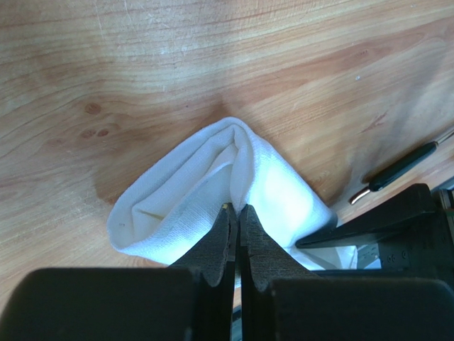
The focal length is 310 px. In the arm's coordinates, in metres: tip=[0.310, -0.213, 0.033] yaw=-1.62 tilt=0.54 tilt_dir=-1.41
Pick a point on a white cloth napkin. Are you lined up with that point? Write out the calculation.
White cloth napkin: at (224, 167)
Spot straight below the gripper: (210, 172)
Gap right in the picture ≈ 0.001 m
Gap up in the picture ≈ 0.016 m
Picture right, in the arm's axes = (cos(yaw), sin(yaw)) = (cos(-1.62), sin(-1.62)) = (-0.049, -0.999)
Picture up, in the arm's axes = (-sin(yaw), cos(yaw)) = (0.999, -0.049)
Move = gap right · picture right + gap up · picture up = 0.001 · (-0.049, -0.999) + 0.016 · (0.999, -0.049) = (0.016, -0.002) m
New position = tip + move = (0.310, -0.213) + (0.016, -0.002) = (0.326, -0.215) m
Length of the move = √(0.016² + (-0.002)²) = 0.016 m
Lined up (within 0.02 m)? 0.016 < 0.02, so yes
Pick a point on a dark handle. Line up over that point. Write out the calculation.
Dark handle: at (417, 155)
Spot straight below the gripper: (210, 172)
Gap right in the picture ≈ 0.219 m
Gap up in the picture ≈ -0.078 m (as if seen from straight overhead; perspective puts the point's pixel above the landing spot)
Picture right, in the arm's axes = (cos(yaw), sin(yaw)) = (cos(-1.62), sin(-1.62)) = (-0.049, -0.999)
Picture up, in the arm's axes = (-sin(yaw), cos(yaw)) = (0.999, -0.049)
Move = gap right · picture right + gap up · picture up = 0.219 · (-0.049, -0.999) + (-0.078) · (0.999, -0.049) = (-0.089, -0.215) m
New position = tip + move = (0.310, -0.213) + (-0.089, -0.215) = (0.221, -0.428) m
Length of the move = √((-0.089)² + (-0.215)²) = 0.233 m
Lined up before moving (within 0.02 m)? 0.233 ≥ 0.02, so no
